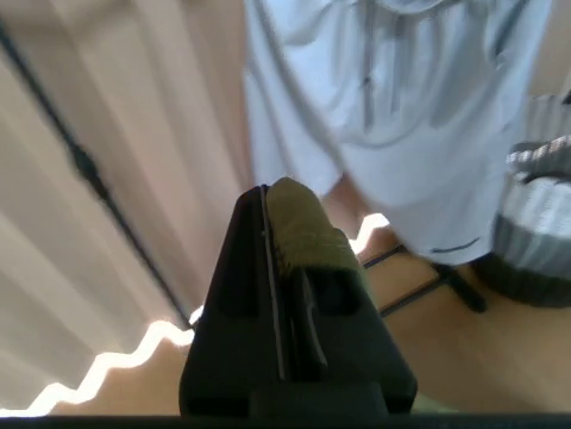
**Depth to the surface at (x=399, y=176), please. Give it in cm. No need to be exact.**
It's 84 cm away.

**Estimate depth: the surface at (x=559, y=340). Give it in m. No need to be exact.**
Around 1.11 m.

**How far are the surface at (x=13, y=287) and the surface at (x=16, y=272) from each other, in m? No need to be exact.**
It comes to 0.05 m.

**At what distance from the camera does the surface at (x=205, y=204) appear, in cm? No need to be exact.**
About 94 cm.

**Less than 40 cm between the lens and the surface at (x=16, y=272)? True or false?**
false

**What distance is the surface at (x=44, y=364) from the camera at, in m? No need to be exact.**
It's about 1.03 m away.

